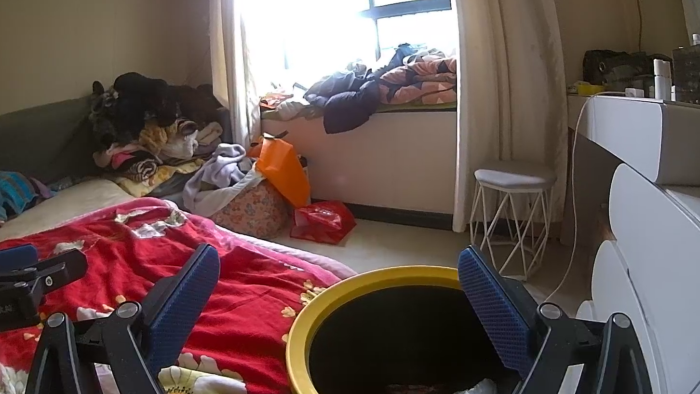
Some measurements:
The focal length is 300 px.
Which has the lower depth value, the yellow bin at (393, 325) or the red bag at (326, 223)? yellow bin
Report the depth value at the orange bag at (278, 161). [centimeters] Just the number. 164.6
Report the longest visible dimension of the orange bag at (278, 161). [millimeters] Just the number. 400
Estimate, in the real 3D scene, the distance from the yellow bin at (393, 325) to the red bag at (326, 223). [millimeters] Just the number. 1246
